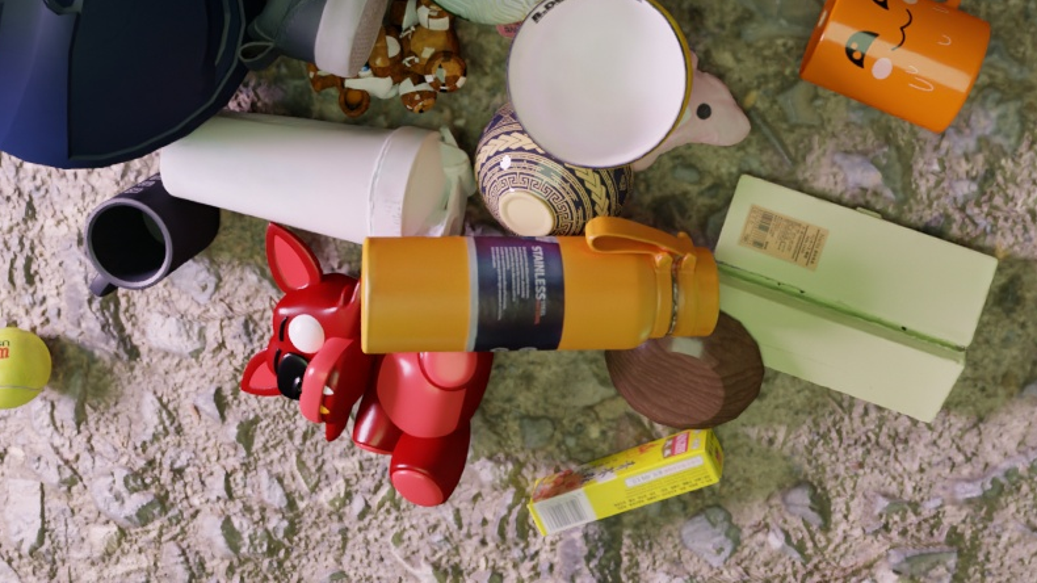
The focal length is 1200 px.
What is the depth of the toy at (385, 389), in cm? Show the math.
Edges: (265, 243), (488, 382)
Real span across the line of sight ≈ 19.4 cm
Span in pixels = √((488 - 265)² + (382 - 243)²) = 263 px
Depth = focal length · real span / span in pixels = 1200 · 19.4 / 263 = 88.5 cm
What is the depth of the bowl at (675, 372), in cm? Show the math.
Edges: (617, 391), (758, 346)
Real span across the line of sight ≈ 10.7 cm
Span in pixels = √((758 - 617)² + (391 - 346)²) = 148 px
Depth = focal length · real span / span in pixels = 1200 · 10.7 / 148 = 86.8 cm
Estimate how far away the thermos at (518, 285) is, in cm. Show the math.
Edges: (360, 287), (718, 283)
Real span across the line of sight ≈ 23.5 cm
Span in pixels = √((718 - 360)² + (287 - 283)²) = 358 px
Depth = focal length · real span / span in pixels = 1200 · 23.5 / 358 = 78.8 cm
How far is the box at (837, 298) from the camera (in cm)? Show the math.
Edges: (714, 252), (972, 342)
Real span across the line of sight ≈ 19.1 cm
Span in pixels = √((972 - 714)² + (342 - 252)²) = 273 px
Depth = focal length · real span / span in pixels = 1200 · 19.1 / 273 = 84.0 cm
